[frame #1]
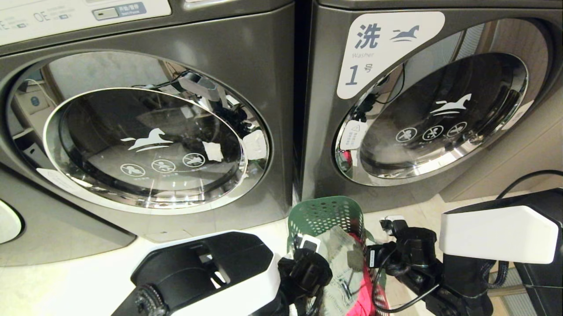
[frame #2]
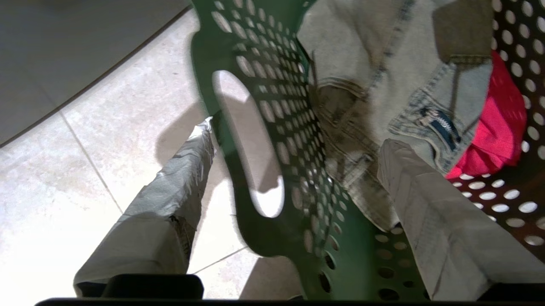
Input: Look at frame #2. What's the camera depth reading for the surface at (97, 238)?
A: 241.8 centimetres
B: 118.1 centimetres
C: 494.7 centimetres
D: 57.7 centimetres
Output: D: 57.7 centimetres
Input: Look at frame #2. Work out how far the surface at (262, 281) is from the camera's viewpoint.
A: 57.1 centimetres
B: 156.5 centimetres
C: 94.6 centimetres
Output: A: 57.1 centimetres
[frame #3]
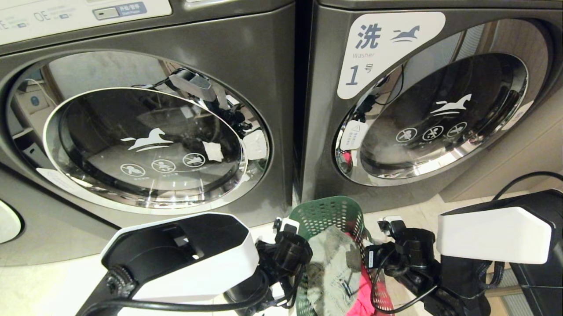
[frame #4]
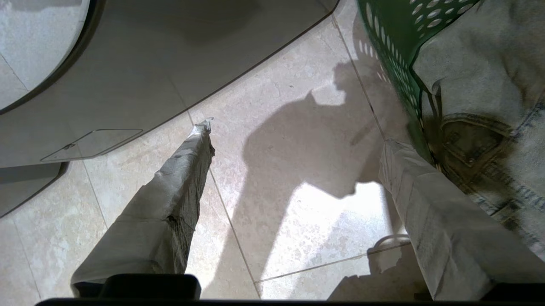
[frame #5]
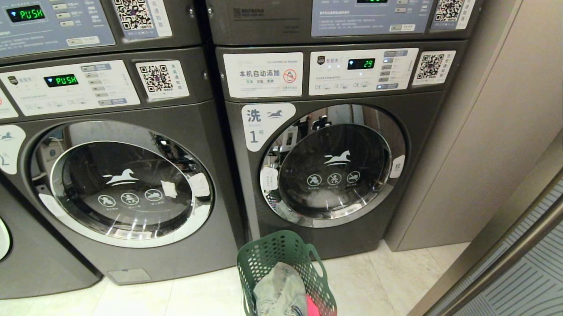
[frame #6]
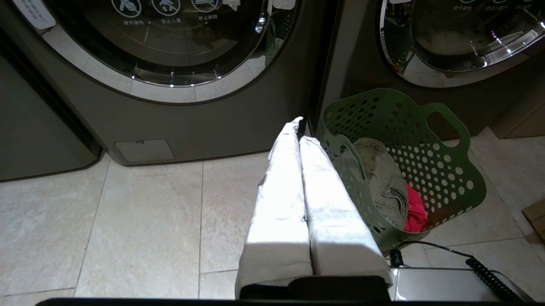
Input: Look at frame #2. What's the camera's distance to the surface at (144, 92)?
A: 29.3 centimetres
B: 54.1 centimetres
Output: B: 54.1 centimetres
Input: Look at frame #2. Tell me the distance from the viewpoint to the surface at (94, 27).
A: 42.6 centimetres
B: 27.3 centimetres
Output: A: 42.6 centimetres
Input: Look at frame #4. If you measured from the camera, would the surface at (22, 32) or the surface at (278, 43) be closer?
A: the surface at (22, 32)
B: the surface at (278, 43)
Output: A: the surface at (22, 32)
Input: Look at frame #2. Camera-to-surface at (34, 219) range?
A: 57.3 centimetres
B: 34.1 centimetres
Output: A: 57.3 centimetres
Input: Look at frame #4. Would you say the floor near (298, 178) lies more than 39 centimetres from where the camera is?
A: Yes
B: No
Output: A: Yes
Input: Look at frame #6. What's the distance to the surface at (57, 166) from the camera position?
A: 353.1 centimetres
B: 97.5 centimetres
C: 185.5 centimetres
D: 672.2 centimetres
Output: B: 97.5 centimetres
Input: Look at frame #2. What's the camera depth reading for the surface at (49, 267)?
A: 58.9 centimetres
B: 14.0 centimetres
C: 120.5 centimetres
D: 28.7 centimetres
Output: A: 58.9 centimetres
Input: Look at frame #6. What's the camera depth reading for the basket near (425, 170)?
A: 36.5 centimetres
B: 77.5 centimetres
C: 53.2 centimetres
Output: B: 77.5 centimetres
